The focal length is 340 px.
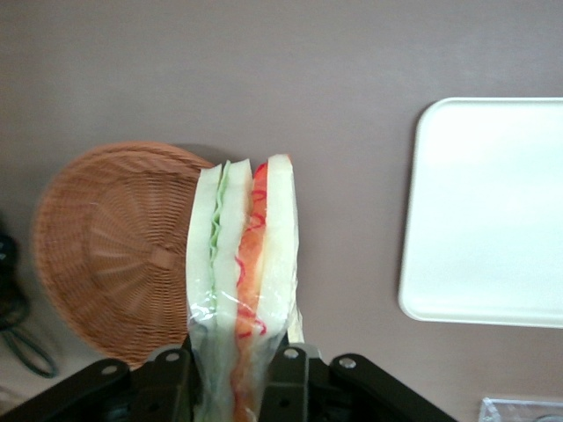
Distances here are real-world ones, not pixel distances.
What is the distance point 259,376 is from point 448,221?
0.345m

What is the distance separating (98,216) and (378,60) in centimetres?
37.9

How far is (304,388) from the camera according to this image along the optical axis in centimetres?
9.2

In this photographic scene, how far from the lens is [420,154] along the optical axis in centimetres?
37.8

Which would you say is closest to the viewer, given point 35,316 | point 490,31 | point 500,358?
point 490,31

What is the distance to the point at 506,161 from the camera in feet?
1.225

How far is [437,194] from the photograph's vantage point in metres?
0.389

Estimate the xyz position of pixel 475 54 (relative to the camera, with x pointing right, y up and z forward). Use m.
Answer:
(0.197, 0.166, 0.349)

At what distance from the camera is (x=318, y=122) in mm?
383

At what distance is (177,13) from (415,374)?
21.02 inches

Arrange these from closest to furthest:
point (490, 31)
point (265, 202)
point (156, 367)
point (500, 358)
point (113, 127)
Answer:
point (156, 367), point (265, 202), point (490, 31), point (113, 127), point (500, 358)

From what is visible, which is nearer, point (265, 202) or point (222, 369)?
point (222, 369)

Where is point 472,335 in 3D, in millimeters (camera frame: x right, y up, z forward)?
(244, -155, 438)

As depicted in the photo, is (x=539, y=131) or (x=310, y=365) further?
(x=539, y=131)

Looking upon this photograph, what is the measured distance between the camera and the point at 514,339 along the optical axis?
43.4cm

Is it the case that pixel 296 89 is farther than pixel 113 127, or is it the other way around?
pixel 113 127

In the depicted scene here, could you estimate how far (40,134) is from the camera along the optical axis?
16.53 inches

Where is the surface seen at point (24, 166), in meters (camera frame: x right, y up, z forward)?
(-0.332, 0.063, 0.434)

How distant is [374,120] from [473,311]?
26.9cm

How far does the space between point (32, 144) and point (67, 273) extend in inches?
6.60

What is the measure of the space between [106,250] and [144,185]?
10.8 cm

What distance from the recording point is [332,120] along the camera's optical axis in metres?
0.381

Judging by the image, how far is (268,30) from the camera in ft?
1.186
